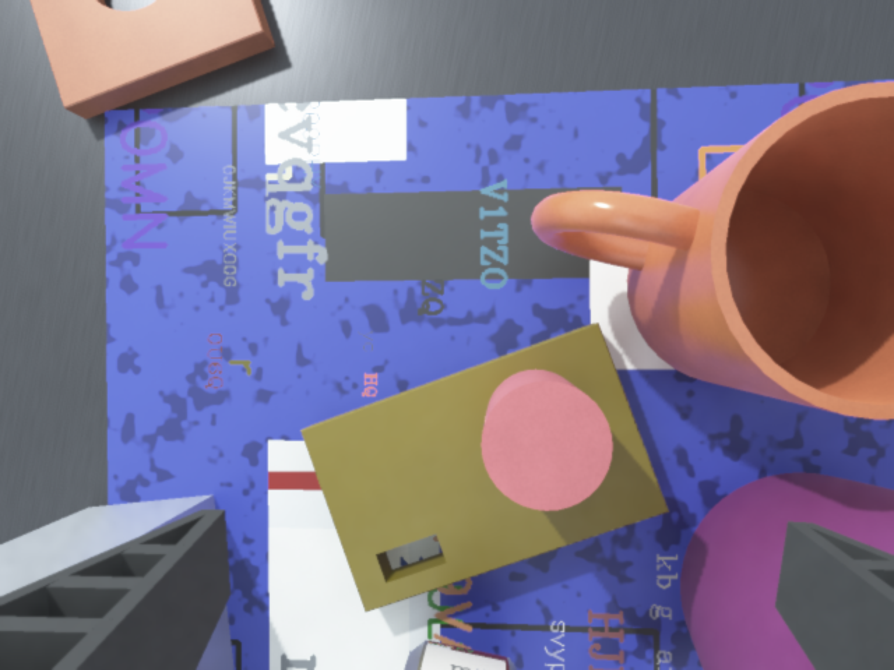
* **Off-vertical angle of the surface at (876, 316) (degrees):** 0
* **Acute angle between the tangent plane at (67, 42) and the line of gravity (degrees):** 90
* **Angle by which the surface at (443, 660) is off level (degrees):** 89
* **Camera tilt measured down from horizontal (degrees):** 85
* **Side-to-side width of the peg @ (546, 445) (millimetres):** 33
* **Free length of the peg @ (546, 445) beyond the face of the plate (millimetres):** 49
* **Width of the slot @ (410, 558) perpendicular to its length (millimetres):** 10
